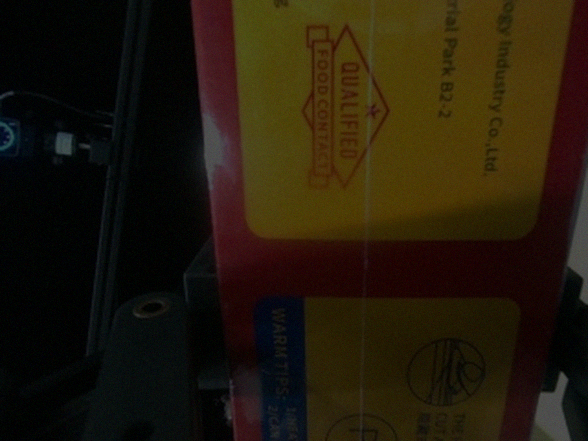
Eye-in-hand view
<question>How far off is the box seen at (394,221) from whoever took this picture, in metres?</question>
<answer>About 0.063m</answer>
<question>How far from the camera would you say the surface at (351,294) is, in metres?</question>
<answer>About 0.068m</answer>
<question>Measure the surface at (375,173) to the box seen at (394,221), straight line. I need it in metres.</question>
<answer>About 0.008m</answer>
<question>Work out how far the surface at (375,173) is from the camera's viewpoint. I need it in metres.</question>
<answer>About 0.061m</answer>
